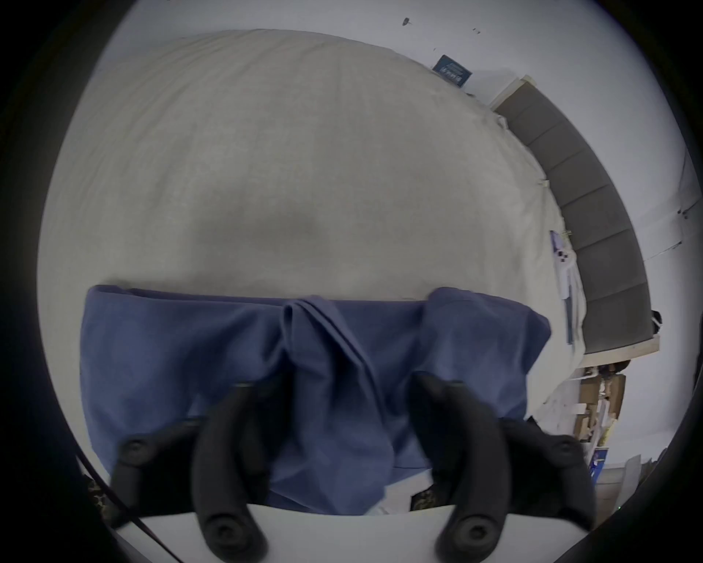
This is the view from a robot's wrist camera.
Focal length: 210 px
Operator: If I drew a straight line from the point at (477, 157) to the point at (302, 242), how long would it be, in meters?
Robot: I get 0.39 meters.
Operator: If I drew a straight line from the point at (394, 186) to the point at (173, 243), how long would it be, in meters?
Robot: I get 0.21 meters.
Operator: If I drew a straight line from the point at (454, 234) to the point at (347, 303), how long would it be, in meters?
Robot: I get 0.16 meters.
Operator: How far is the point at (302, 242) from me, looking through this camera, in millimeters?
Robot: Depth: 150 millimeters.
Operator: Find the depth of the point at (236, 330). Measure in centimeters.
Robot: Approximately 11 centimeters.
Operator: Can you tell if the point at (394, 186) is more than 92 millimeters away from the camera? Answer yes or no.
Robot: yes
